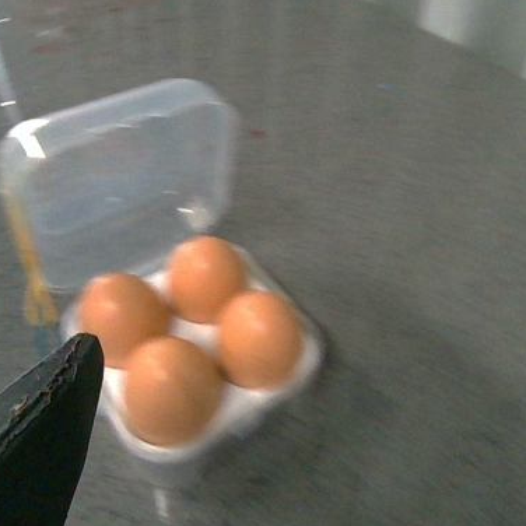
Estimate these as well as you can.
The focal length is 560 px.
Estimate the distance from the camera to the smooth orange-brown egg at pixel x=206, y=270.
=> ~26.7 cm
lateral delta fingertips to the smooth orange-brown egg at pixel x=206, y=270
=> left 4.1 cm
